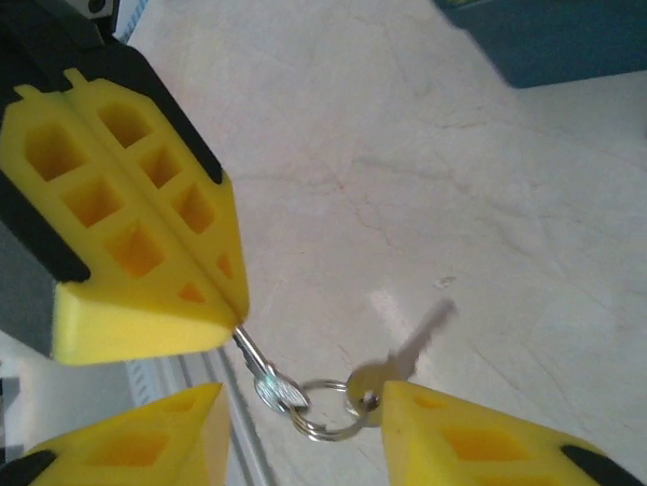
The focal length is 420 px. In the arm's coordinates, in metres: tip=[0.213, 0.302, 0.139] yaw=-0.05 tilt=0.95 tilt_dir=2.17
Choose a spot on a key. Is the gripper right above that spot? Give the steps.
Key: pixel (396, 364)
Going straight down, the gripper lands at: (492, 376)
Offset right in the image: about -0.048 m
Offset up in the image: about 0.005 m
Image right, in the arm's axes = (cos(yaw), sin(yaw)) = (cos(-0.05), sin(-0.05)) = (0.999, -0.050)
Image up, in the arm's axes = (-sin(yaw), cos(yaw)) = (0.050, 0.999)
Move = offset right * image right + offset up * image up = -0.048 * (0.999, -0.050) + 0.005 * (0.050, 0.999) = (-0.048, 0.007) m
New position = tip + move = (0.213, 0.302) + (-0.048, 0.007) = (0.165, 0.309) m
Distance to move = sqrt((-0.048)^2 + 0.007^2) = 0.049 m
Lined up (within 0.02 m)? 0.049 >= 0.02, so no
